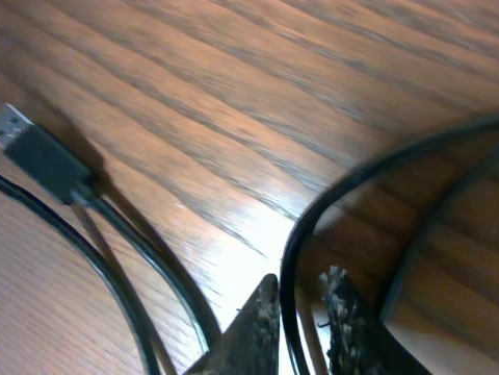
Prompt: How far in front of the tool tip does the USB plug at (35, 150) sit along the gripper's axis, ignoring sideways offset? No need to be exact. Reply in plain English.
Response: Roughly 3 cm.

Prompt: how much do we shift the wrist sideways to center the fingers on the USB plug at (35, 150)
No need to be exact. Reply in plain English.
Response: Close to 9 cm to the left.

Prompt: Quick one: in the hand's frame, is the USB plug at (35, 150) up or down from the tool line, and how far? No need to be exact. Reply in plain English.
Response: 4 cm up.

